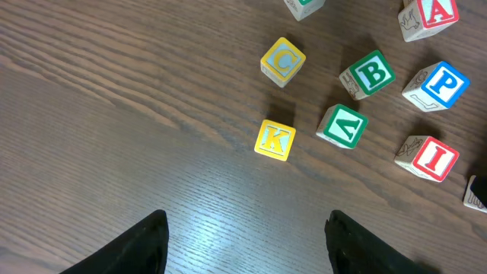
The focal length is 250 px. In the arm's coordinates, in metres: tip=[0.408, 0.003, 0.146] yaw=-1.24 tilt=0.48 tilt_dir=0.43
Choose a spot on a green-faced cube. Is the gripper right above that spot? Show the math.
Green-faced cube: at (369, 74)
Spot straight below the gripper: (252, 174)
Offset right in the picture ≈ 0.101 m
Offset up in the picture ≈ 0.091 m
Picture right, in the arm's axes = (cos(yaw), sin(yaw)) = (cos(-1.24), sin(-1.24)) = (0.325, -0.946)
Picture up, in the arm's axes = (-sin(yaw), cos(yaw)) = (0.946, 0.325)
Move = offset right · picture right + offset up · picture up = 0.101 · (0.325, -0.946) + 0.091 · (0.946, 0.325) = (0.119, -0.066) m
Goal = tip + move = (0.408, 0.003) + (0.119, -0.066) = (0.527, -0.063) m
Length of the move = √(0.119² + (-0.066)²) = 0.136 m
Lined up (within 0.02 m)? 0.136 ≥ 0.02, so no
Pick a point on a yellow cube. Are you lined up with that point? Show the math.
Yellow cube: at (276, 133)
Spot straight below the gripper: (252, 174)
Offset right in the picture ≈ 0.021 m
Offset up in the picture ≈ 0.040 m
Picture right, in the arm's axes = (cos(yaw), sin(yaw)) = (cos(-1.24), sin(-1.24)) = (0.325, -0.946)
Picture up, in the arm's axes = (-sin(yaw), cos(yaw)) = (0.946, 0.325)
Move = offset right · picture right + offset up · picture up = 0.021 · (0.325, -0.946) + 0.040 · (0.946, 0.325) = (0.045, -0.007) m
Goal = tip + move = (0.408, 0.003) + (0.045, -0.007) = (0.453, -0.004) m
Length of the move = √(0.045² + (-0.007)²) = 0.046 m
Lined up (within 0.02 m)? 0.046 ≥ 0.02, so no
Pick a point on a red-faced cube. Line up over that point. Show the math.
Red-faced cube: at (427, 157)
Spot straight below the gripper: (252, 174)
Offset right in the picture ≈ 0.149 m
Offset up in the picture ≈ 0.021 m
Picture right, in the arm's axes = (cos(yaw), sin(yaw)) = (cos(-1.24), sin(-1.24)) = (0.325, -0.946)
Picture up, in the arm's axes = (-sin(yaw), cos(yaw)) = (0.946, 0.325)
Move = offset right · picture right + offset up · picture up = 0.149 · (0.325, -0.946) + 0.021 · (0.946, 0.325) = (0.068, -0.134) m
Goal = tip + move = (0.408, 0.003) + (0.068, -0.134) = (0.476, -0.131) m
Length of the move = √(0.068² + (-0.134)²) = 0.150 m
Already lined up (within 0.02 m)? 0.150 ≥ 0.02, so no
